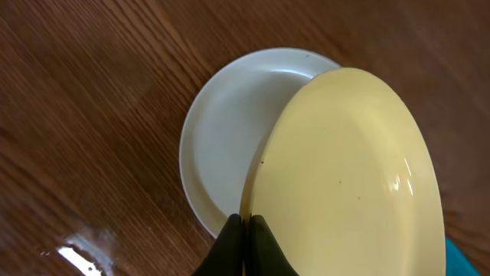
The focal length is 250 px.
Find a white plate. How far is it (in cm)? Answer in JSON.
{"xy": [222, 138], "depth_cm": 22.1}
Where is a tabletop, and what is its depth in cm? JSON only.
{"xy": [91, 91], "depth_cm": 20.8}
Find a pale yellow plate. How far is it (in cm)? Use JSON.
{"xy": [345, 184], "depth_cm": 15.1}
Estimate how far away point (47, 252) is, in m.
0.199
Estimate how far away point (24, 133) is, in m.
0.199
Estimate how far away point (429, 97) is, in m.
0.266
